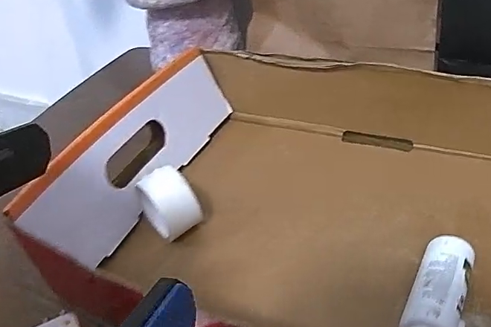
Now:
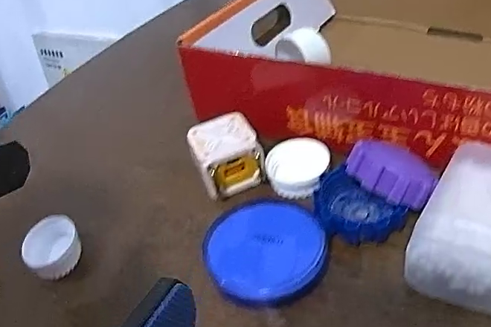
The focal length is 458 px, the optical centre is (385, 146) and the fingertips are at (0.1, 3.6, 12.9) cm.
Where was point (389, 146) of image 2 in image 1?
out of view
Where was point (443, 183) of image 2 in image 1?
out of view
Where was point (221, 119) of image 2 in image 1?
[55, 321]
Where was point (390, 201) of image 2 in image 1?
out of view
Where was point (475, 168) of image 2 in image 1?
out of view
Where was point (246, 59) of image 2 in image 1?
[68, 258]
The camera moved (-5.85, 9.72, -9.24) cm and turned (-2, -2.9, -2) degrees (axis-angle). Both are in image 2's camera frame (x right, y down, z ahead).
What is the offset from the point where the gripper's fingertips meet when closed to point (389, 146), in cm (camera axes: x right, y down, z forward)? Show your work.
In image 1: out of view, so can't triangulate
Estimated depth: about 25.8 cm
Right of the camera = (x - centre x) * depth / focal length = (389 - 385) * 25.8 / 458 = 0.2 cm
Down from the camera = (y - centre y) * depth / focal length = (146 - 146) * 25.8 / 458 = 0.0 cm
Offset = (right, down, depth) - fingertips = (0.2, 0.0, 25.8) - (0.1, 3.6, 12.9) = (0.1, -3.6, 12.9) cm
Between the fingers? no
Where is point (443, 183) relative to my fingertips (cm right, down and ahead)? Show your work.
In image 1: out of view, so can't triangulate
Estimated depth: about 23.3 cm
Right of the camera = (x - centre x) * depth / focal length = (443 - 385) * 23.3 / 458 = 3.0 cm
Down from the camera = (y - centre y) * depth / focal length = (183 - 146) * 23.3 / 458 = 1.9 cm
Offset = (right, down, depth) - fingertips = (3.0, 1.9, 23.3) - (0.1, 3.6, 12.9) = (2.9, -1.7, 10.4) cm
Between the fingers? no
